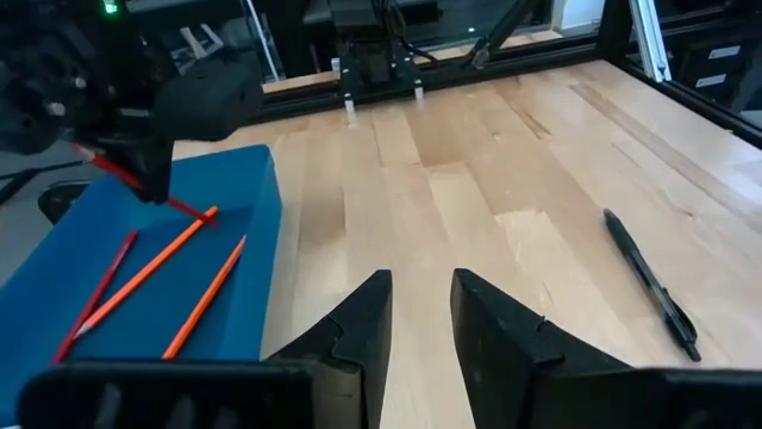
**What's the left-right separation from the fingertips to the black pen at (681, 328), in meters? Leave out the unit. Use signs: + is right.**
+0.181

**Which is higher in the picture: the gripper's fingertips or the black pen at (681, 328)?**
the gripper's fingertips

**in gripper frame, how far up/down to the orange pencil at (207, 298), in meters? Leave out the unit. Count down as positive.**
+0.118

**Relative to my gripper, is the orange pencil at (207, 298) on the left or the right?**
left

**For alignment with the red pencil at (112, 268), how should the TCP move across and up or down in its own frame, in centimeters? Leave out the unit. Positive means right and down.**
-27.5, +11.7

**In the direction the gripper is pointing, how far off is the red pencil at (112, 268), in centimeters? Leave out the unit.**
23.4

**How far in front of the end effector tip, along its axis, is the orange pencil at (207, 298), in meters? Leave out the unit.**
0.183

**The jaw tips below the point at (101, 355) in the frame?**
no

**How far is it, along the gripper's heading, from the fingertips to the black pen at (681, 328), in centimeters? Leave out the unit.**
11.1

